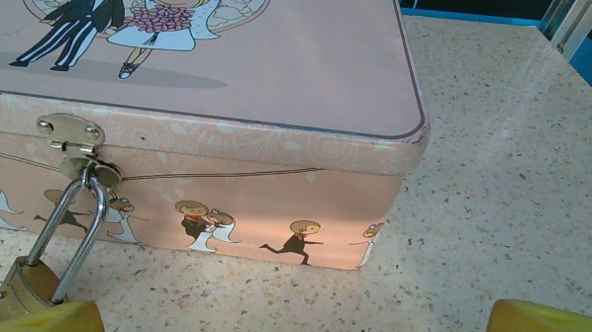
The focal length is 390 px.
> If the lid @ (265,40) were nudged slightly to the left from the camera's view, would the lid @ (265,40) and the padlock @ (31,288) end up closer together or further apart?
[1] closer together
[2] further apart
1
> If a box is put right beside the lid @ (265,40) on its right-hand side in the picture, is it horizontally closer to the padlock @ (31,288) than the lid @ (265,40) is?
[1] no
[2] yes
1
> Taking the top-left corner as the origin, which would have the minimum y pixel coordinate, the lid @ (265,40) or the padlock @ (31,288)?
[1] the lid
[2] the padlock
1
